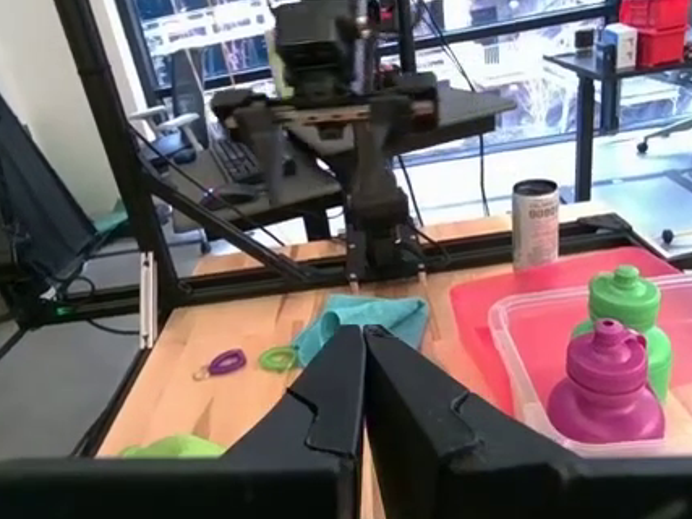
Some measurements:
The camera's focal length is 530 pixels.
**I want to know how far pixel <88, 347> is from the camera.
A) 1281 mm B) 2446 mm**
B) 2446 mm

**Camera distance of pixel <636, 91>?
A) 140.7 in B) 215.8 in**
A) 140.7 in

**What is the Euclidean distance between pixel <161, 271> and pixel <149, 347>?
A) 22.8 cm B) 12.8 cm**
B) 12.8 cm

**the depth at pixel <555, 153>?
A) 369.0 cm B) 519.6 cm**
A) 369.0 cm

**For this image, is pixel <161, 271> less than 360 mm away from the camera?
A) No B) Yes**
A) No

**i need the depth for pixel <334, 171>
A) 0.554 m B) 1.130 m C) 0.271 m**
B) 1.130 m

